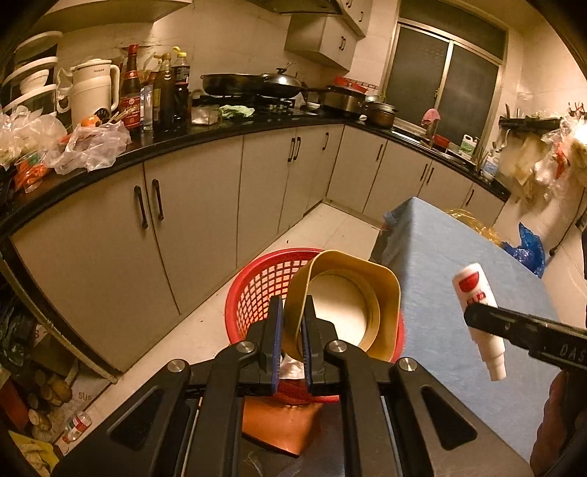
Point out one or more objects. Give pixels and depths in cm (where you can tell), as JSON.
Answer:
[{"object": "blue cloth", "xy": [451, 264], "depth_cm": 36.9}, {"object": "gold-coloured cup", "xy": [385, 294], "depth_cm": 13.2}, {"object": "black countertop", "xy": [206, 134], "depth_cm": 56.5}, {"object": "red basket", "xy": [253, 290], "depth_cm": 28.9}, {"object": "bottle", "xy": [487, 345]}]

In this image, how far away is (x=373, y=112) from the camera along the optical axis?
5.467ft

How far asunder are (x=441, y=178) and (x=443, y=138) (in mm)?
625

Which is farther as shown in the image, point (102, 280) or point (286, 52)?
point (286, 52)

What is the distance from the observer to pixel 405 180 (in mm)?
1526

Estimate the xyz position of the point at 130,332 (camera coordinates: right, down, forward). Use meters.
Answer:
(-0.575, 0.316, 0.609)

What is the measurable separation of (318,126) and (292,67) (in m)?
0.805

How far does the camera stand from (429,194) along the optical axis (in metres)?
1.467

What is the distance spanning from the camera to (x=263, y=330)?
0.303 feet

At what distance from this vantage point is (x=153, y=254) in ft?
1.979

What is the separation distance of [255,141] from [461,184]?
1488 millimetres

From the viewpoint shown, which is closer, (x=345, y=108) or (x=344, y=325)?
(x=344, y=325)

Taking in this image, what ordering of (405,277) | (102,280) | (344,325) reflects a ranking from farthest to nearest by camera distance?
(102,280) > (405,277) > (344,325)

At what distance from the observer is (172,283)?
738 millimetres

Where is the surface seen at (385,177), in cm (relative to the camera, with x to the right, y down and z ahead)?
(73.0, -52.1, 160.1)

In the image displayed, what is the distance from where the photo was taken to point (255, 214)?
3.497 ft

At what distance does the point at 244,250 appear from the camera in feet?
3.723

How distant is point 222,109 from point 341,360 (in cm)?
87.2
